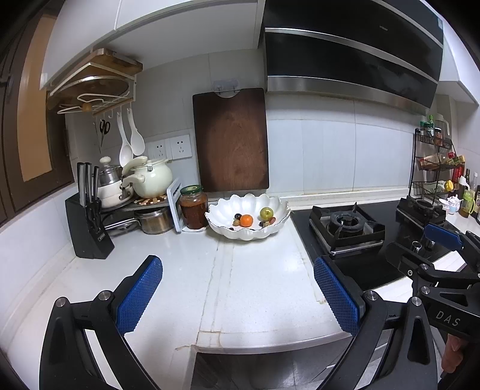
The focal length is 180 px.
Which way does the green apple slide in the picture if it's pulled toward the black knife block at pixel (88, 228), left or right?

left

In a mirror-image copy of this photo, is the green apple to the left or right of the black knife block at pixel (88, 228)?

left

